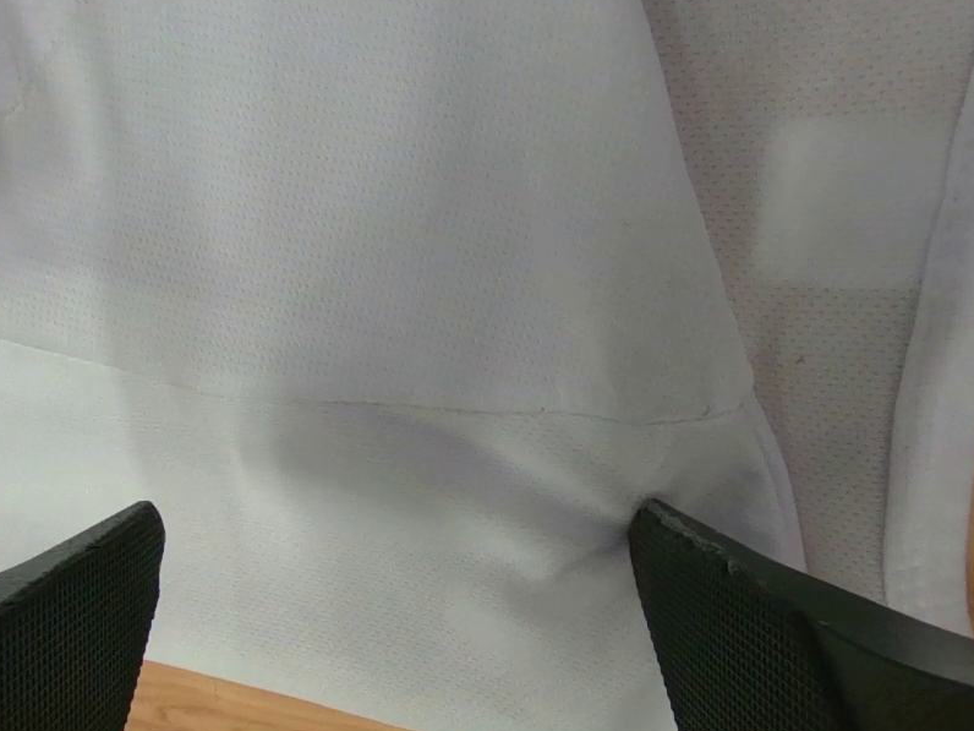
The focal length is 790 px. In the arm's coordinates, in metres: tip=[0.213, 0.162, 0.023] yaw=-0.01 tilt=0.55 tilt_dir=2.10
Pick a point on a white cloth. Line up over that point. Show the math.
White cloth: at (266, 269)
Where the gripper would land: (423, 481)
Gap right in the picture ≈ -0.031 m
Gap up in the picture ≈ 0.042 m
Picture right, in the arm's axes = (cos(yaw), sin(yaw)) = (cos(-0.01), sin(-0.01)) = (1.000, -0.010)
Picture up, in the arm's axes = (-sin(yaw), cos(yaw)) = (0.010, 1.000)
Move = gap right × picture right + gap up × picture up = -0.031 × (1.000, -0.010) + 0.042 × (0.010, 1.000) = (-0.031, 0.042) m
New position = tip + move = (0.213, 0.162) + (-0.031, 0.042) = (0.182, 0.204) m
Length of the move = √((-0.031)² + 0.042²) = 0.052 m
Lined up to begin with (within 0.02 m)? 0.052 ≥ 0.02, so no
